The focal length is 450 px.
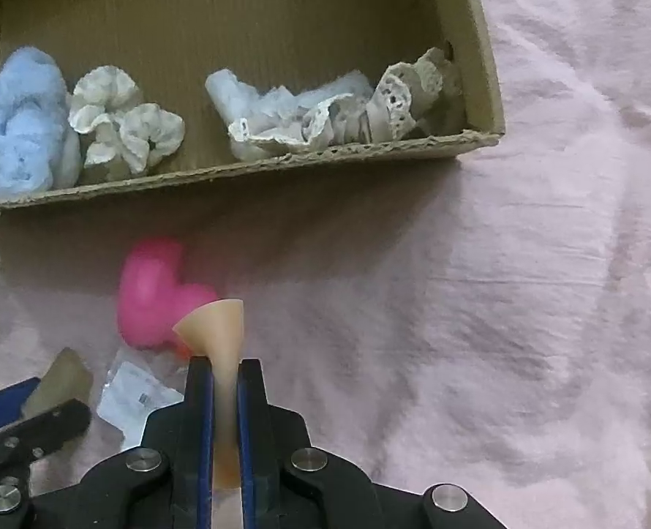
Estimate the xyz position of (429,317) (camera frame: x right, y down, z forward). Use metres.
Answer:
(0.038, 0.019, 0.161)

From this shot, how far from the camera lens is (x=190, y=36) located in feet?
0.670

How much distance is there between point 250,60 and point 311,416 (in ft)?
0.535

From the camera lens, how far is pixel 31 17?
0.221 meters

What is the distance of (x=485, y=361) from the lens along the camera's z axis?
0.151 m

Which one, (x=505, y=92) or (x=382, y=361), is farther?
(x=505, y=92)

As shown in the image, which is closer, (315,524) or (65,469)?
(315,524)

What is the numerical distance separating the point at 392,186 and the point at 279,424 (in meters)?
0.114

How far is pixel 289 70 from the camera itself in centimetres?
19.8

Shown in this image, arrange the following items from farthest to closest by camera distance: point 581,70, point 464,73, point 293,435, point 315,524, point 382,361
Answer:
1. point 581,70
2. point 382,361
3. point 464,73
4. point 293,435
5. point 315,524

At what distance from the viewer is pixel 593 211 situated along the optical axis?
156mm

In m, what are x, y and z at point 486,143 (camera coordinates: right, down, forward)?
(0.041, -0.029, 0.103)

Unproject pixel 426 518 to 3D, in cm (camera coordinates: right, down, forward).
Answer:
(2.0, 4.5, 7.1)

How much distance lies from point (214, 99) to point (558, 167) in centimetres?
15.2

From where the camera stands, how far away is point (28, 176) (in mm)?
185

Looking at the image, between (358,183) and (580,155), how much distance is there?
0.331ft

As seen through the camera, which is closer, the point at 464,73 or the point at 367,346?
the point at 464,73

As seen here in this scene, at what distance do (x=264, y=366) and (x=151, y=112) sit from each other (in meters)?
0.131

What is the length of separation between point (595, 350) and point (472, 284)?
2.20 inches

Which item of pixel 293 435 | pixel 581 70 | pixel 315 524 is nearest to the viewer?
pixel 315 524

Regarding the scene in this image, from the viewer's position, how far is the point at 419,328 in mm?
160

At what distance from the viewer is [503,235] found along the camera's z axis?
6.27 inches

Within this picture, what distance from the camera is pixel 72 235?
0.701 ft
